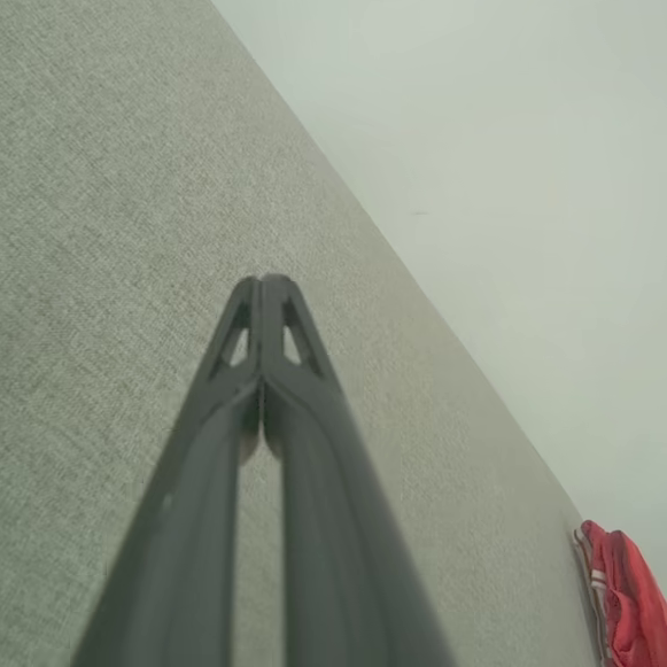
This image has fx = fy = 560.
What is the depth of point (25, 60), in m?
0.254
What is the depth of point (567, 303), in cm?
68.1
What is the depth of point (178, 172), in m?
0.312
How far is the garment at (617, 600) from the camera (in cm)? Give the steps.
Physical size ≈ 6.2 cm
Opposite edges: (594, 608), (659, 587)
Size in the image = √((659 - 594)² + (608 - 587)²) = 68 px
Distance = focal length × physical size / size in the image = 560 × 6.2 / 68 = 51.1 cm
